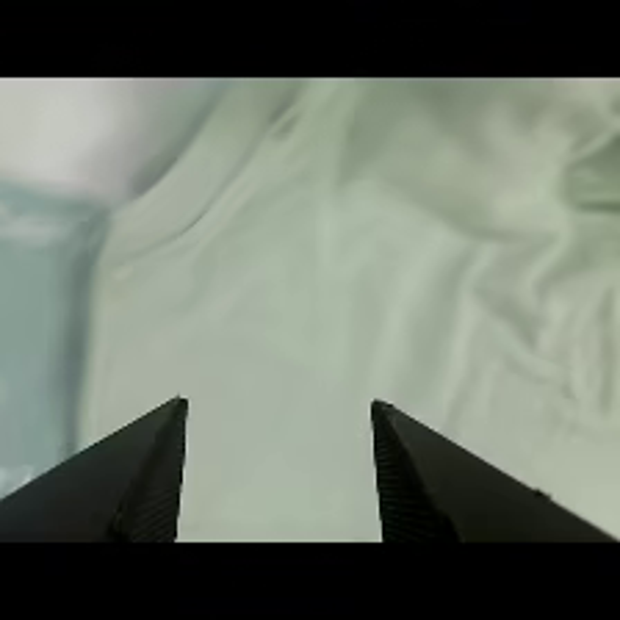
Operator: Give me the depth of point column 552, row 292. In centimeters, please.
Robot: 39.9 centimeters
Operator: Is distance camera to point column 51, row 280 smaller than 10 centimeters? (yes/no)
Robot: no
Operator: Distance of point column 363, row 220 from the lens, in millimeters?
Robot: 320 millimeters
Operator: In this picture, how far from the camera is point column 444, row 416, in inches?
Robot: 15.7 inches
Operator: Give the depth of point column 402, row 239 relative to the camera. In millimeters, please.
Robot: 334 millimeters
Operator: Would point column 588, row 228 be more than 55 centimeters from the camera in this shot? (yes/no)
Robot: no
